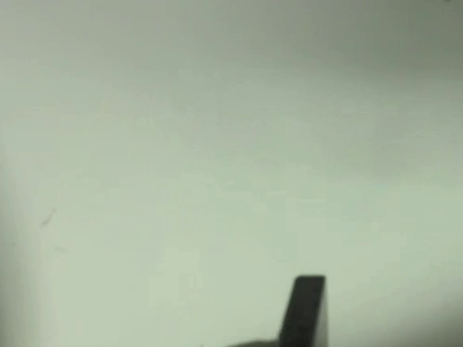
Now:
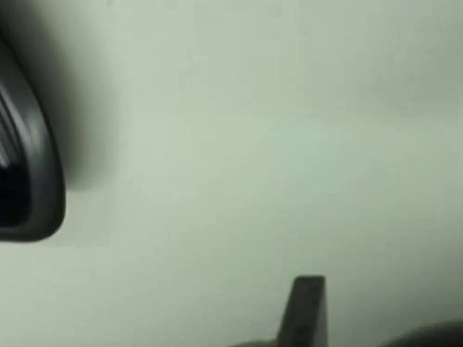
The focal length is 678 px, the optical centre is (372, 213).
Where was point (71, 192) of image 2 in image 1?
out of view
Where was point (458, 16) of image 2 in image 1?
[451, 279]
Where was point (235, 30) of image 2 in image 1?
[188, 267]
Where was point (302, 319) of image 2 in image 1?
on the gripper
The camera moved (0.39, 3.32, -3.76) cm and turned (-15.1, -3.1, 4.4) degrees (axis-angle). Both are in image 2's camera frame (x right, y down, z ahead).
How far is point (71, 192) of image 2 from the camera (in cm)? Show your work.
In image 1: out of view, so can't triangulate
Estimated depth ≈ 33.7 cm
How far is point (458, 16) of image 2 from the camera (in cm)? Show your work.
In image 1: (451, 279)
Lens distortion: small
Corrected for the turn = (451, 279) rotated by (15.1, 3.1, -4.4) degrees = (488, 91)
Disparity in y = 91 - 16 = 75 px
Pixels from centre = 91 - 213 = -122 px
Depth = (focal length × move down - pixels from centre × move ahead) / disparity = (678 × 3.32 - (-122) × (-3.76)) / 75 = (2250.96 - 458.72) / 75 = 1792.24 / 75 = 23.9 cm
